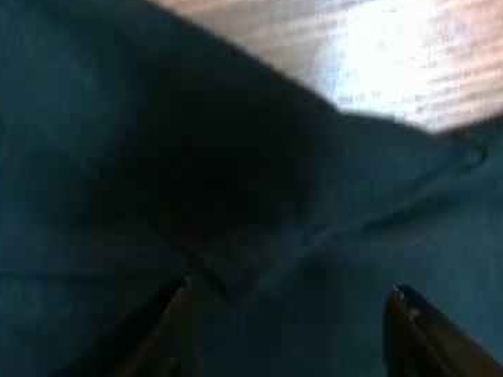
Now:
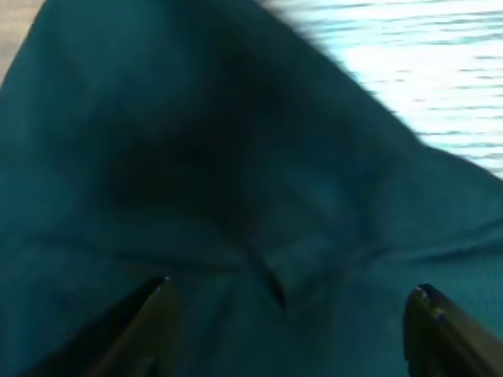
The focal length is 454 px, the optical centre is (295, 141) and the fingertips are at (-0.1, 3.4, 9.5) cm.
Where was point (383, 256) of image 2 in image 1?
[322, 232]
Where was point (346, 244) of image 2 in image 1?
[283, 228]
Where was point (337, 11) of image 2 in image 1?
out of view
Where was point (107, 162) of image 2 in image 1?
[40, 193]
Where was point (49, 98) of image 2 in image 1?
out of view
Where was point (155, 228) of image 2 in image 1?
[101, 249]
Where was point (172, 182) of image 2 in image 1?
[109, 201]
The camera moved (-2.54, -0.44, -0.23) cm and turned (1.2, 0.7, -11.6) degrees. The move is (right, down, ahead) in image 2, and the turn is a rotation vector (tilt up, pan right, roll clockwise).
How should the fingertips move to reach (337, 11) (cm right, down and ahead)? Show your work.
In image 1: out of view, so can't triangulate
Depth ≈ 14.8 cm
Right of the camera = (x - centre x) × depth / focal length = (337 - 295) × 14.8 / 454 = 1.4 cm
Down from the camera = (y - centre y) × depth / focal length = (11 - 141) × 14.8 / 454 = -4.2 cm
From the fingertips = (right, down, depth) - fingertips = (1.4, -4.2, 14.8) - (-0.1, 3.4, 9.5) = (1.5, -7.6, 5.3) cm
Between the fingers? no
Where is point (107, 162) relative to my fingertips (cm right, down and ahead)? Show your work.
In image 1: (40, 193)
Lens distortion: small
With the camera's turn undone = (40, 193) rotated by (-1.2, -0.7, 11.6) degrees = (26, 150)
Parallax in x = 26 - 107 = -81 px
Pixels from centre = 26 - 295 = -269 px
Depth = (focal length × move right - pixels from centre × move ahead) / parallax = (454 × (-2.54) - (-269) × (-0.23)) / (-81) = (-1153.16 - 61.87) / (-81) = -1215.03 / (-81) = 15.0 cm
Right of the camera = (x - centre x) × depth / focal length = (107 - 295) × 15.0 / 454 = -6.2 cm
Down from the camera = (y - centre y) × depth / focal length = (162 - 141) × 15.0 / 454 = 0.7 cm
From the fingertips = (right, down, depth) - fingertips = (-6.2, 0.7, 15.0) - (-0.1, 3.4, 9.5) = (-6.1, -2.7, 5.5) cm
Between the fingers? no
